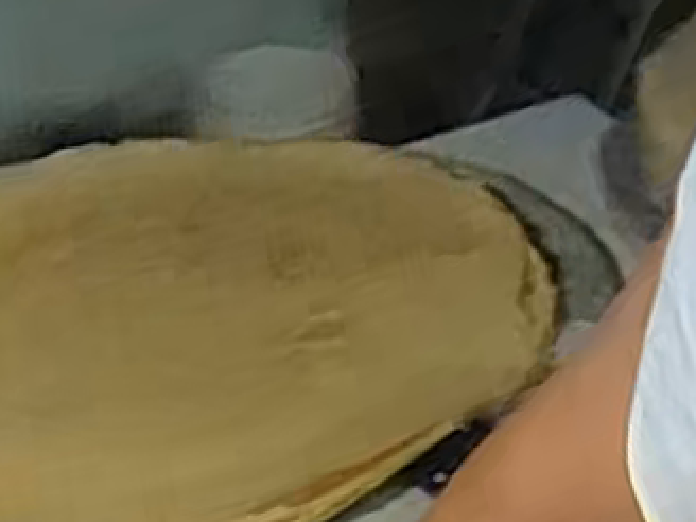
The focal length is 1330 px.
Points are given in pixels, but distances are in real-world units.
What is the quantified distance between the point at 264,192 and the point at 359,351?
0.269 meters

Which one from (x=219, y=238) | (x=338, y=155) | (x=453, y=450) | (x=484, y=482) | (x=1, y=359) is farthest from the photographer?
(x=338, y=155)

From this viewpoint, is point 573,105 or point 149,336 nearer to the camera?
point 149,336

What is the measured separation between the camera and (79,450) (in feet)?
3.308

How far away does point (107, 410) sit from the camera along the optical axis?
3.435 ft

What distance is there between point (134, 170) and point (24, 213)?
0.121m

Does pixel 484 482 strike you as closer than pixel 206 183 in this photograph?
Yes

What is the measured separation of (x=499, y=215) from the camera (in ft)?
3.930

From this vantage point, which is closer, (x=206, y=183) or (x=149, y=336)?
(x=149, y=336)

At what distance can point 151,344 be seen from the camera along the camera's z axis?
1.116m

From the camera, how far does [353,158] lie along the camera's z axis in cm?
136.7

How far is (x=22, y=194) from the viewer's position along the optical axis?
1263 mm

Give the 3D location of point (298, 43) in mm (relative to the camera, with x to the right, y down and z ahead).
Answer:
(-96, -418, 2557)

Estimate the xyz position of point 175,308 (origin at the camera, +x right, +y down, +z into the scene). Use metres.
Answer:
(-0.149, 0.041, 1.145)

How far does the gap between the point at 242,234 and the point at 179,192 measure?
0.305 ft

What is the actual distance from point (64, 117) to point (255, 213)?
1575mm

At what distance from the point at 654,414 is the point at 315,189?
985mm

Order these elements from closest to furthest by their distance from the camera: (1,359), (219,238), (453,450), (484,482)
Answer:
(484,482) < (453,450) < (1,359) < (219,238)

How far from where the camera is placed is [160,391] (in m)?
1.067

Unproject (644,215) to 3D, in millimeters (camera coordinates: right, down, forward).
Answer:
(269, -42, 1229)

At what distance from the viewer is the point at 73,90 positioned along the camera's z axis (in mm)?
2595

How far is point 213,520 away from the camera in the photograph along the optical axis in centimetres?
95.1

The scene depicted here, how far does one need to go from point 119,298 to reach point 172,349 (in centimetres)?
9.4
